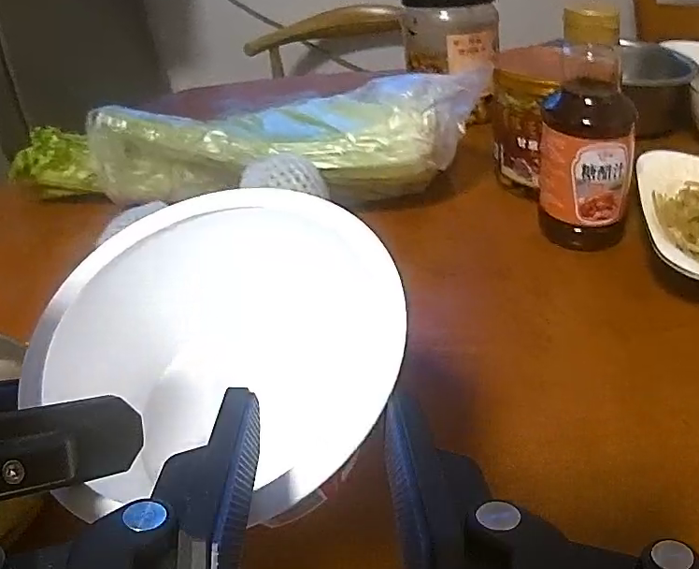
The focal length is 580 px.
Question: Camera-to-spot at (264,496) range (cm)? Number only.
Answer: 11.5

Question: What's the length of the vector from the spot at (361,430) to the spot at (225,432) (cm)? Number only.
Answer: 2.9

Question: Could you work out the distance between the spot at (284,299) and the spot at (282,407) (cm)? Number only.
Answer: 3.4

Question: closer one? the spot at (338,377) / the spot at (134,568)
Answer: spot at (134,568)

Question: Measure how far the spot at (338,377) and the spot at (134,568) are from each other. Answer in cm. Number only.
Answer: 9.3

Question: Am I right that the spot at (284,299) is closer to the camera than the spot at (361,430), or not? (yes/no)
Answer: no

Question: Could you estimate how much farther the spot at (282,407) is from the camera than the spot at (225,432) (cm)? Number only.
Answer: 5.7

